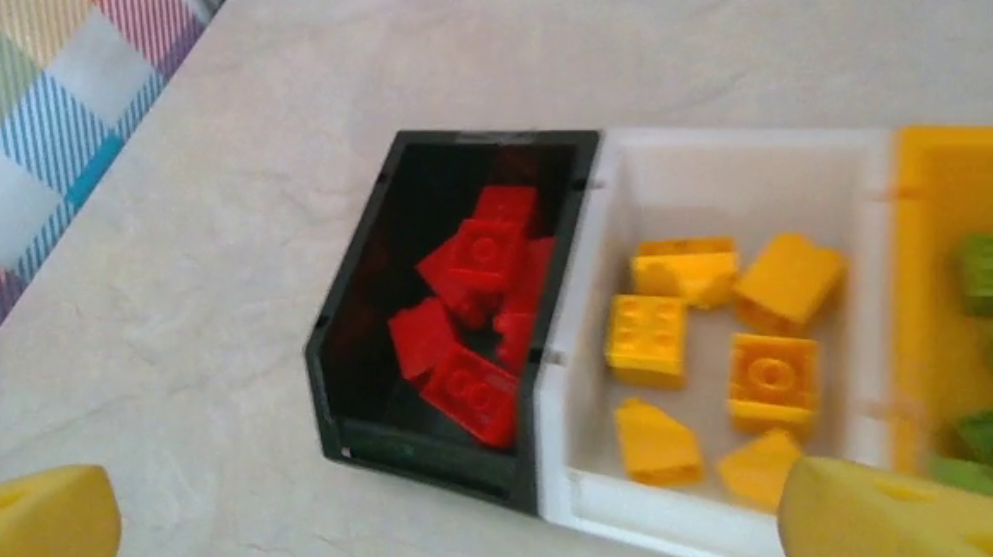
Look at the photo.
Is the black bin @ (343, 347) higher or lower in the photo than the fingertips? higher
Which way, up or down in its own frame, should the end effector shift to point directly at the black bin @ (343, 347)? down
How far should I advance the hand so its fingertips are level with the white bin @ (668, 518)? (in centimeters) 12.1
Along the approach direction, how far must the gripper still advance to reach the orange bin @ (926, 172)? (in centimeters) 18.8
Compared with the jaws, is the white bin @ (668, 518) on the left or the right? right
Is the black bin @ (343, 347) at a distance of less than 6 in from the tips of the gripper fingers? no
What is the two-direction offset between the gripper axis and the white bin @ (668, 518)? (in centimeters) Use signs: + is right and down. (8.9, 14.1)
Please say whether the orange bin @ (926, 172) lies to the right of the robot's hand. yes
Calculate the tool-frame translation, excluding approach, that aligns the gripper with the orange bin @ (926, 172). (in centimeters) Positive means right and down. (19.6, 2.1)
